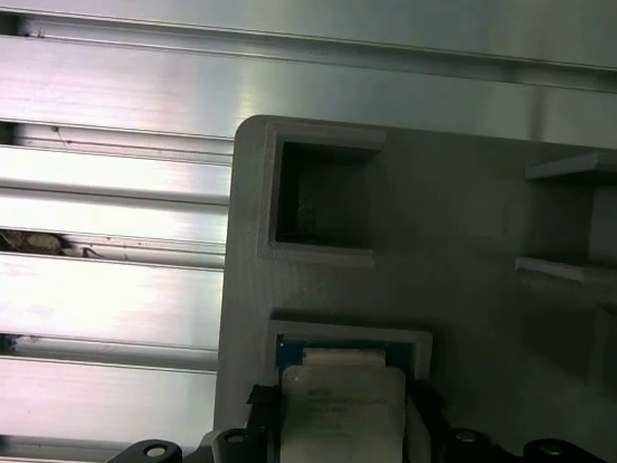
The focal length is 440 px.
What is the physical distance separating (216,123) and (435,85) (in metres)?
0.08

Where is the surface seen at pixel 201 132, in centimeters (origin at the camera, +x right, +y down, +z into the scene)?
(-4.0, -3.7, 16.5)

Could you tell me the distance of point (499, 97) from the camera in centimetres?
16.5

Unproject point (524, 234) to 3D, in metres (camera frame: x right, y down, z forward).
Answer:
(0.080, 0.001, 0.162)

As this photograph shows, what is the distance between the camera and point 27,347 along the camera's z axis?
0.563ft

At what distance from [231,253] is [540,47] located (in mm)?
140

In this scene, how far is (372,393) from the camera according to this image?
0.14 meters

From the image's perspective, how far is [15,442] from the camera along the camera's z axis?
0.17 meters

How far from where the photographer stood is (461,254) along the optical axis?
0.533 ft

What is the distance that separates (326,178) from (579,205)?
0.311 ft

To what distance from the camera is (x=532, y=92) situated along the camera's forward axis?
0.17m

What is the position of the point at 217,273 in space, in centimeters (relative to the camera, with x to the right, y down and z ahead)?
(-3.4, 1.6, 16.8)

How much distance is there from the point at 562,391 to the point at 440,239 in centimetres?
7.6

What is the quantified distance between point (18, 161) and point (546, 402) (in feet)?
0.72

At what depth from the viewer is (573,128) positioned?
166 mm

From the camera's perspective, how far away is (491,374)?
16.5 cm

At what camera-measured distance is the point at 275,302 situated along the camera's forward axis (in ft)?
0.53

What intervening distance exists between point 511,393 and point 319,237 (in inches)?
3.73
